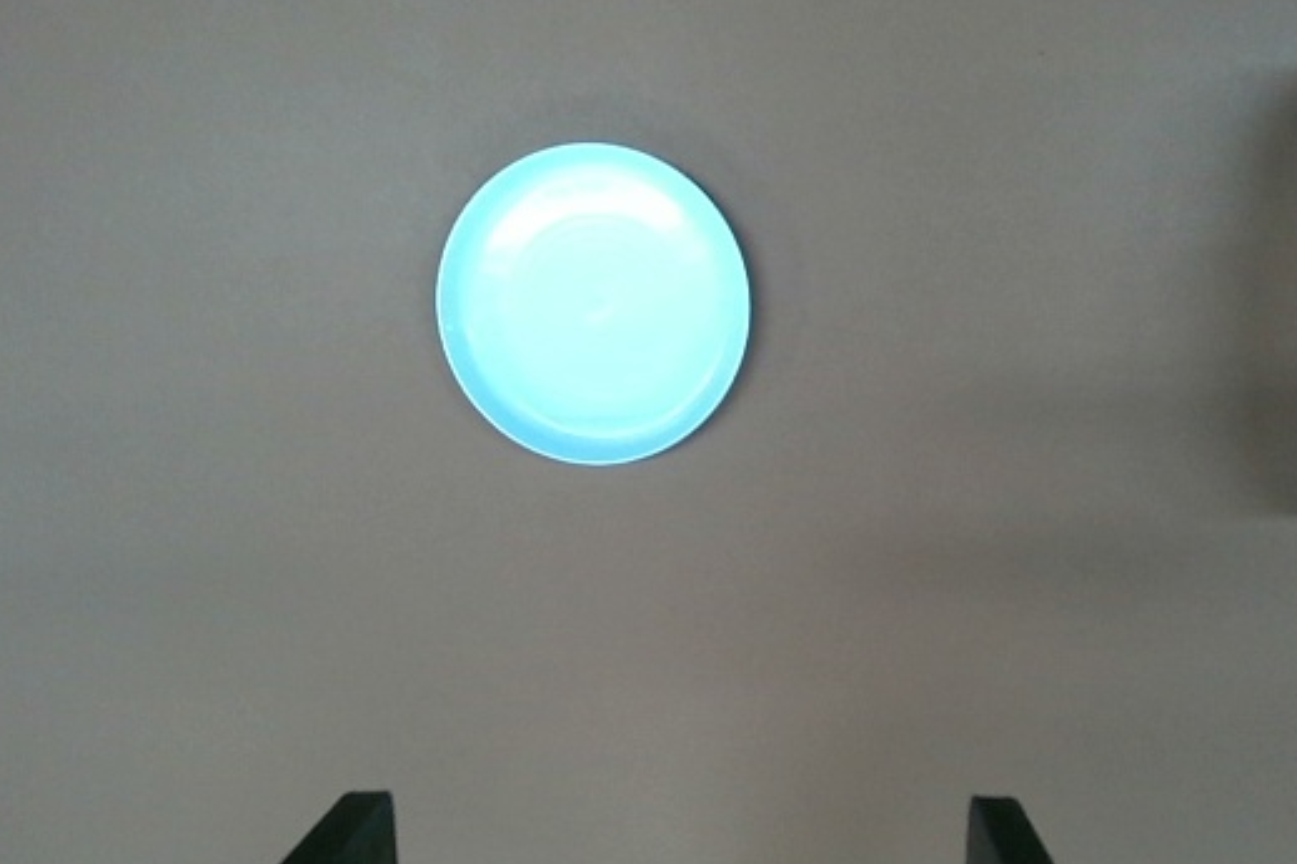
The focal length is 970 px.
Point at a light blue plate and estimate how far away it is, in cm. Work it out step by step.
Location: (592, 266)
Opposite edges: (480, 190), (707, 416)
Size in pixels = sqrt((707 - 480)^2 + (416 - 190)^2) = 320 px
Physical size: about 18.6 cm
Depth = focal length * physical size / size in pixels = 970 * 18.6 / 320 = 56.4 cm
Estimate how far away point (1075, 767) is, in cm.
62.8
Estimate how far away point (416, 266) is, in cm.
58.7
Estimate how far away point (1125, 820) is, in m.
0.64
